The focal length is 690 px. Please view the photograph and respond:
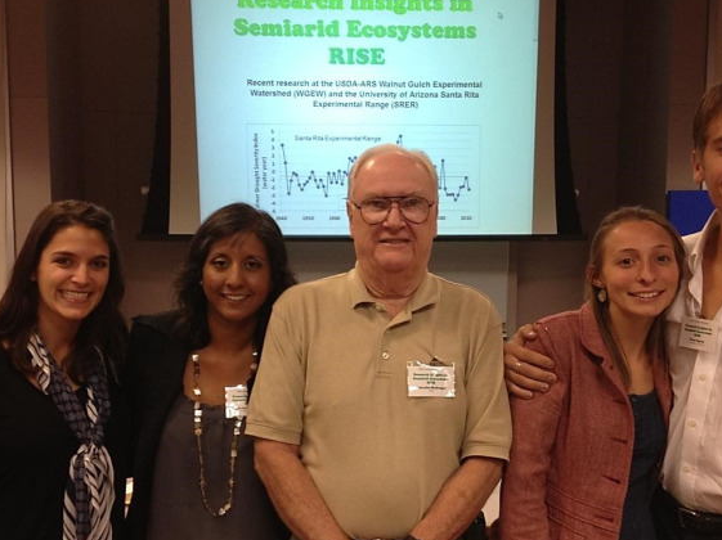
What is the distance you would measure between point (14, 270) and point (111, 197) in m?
3.15

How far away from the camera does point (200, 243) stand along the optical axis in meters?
1.73

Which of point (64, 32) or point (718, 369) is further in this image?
point (64, 32)

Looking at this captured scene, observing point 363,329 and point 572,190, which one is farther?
point 572,190

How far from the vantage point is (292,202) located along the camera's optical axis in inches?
167

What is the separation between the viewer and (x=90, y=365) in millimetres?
1618

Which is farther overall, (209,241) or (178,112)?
(178,112)

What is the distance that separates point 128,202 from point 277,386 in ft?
11.3

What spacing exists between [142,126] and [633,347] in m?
3.79

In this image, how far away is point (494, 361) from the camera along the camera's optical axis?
152 cm

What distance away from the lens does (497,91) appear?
13.8ft

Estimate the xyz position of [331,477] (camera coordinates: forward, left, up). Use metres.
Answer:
(1.44, 0.06, -0.43)

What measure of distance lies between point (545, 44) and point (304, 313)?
3.28m

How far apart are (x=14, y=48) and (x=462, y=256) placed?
291 cm

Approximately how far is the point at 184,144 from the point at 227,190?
1.22 feet

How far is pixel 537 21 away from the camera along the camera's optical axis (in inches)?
165

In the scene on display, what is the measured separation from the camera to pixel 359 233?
1530mm

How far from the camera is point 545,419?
1490 mm

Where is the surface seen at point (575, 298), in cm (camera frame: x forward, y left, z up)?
(476, -149, -20)

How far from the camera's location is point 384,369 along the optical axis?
1.47 metres

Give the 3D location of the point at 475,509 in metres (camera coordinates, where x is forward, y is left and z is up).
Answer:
(1.45, -0.24, -0.51)
